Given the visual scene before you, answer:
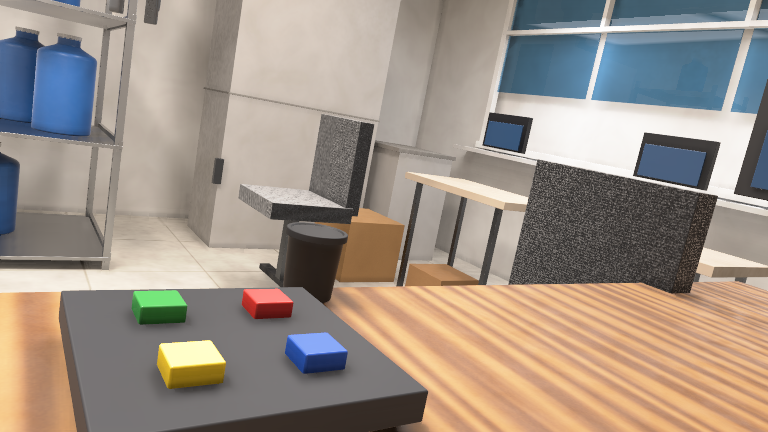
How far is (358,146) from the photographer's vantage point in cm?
276.1

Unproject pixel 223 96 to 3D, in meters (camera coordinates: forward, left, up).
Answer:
(3.489, 1.012, 0.753)

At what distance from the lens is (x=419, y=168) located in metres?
4.07

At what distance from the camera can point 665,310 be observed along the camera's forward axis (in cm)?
102.1

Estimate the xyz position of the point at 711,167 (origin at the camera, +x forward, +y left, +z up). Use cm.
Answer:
(223.7, -132.3, 19.6)

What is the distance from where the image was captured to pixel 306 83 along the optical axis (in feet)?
11.95

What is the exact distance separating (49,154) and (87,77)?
46.80 inches

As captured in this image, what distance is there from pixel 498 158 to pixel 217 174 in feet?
6.96

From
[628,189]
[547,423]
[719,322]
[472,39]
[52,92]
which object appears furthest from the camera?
[472,39]

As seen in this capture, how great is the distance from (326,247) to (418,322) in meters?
0.15

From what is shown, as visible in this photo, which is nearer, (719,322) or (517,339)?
(517,339)

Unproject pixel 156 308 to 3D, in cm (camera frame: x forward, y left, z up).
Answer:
(46.2, 19.0, -7.7)

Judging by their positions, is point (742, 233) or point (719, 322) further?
point (742, 233)

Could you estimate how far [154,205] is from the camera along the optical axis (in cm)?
405.8

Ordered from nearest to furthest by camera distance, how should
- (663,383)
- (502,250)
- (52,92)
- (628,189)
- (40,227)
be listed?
(663,383), (628,189), (52,92), (40,227), (502,250)

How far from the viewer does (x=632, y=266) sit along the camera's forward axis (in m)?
1.25

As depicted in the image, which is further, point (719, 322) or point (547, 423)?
point (719, 322)

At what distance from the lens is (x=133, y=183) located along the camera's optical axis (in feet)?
12.94

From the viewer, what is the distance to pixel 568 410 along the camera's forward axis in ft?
1.79

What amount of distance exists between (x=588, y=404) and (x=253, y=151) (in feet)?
10.59

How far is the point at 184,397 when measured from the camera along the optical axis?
1.195 ft

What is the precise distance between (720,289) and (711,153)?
1121 millimetres

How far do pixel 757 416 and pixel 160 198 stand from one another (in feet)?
13.24
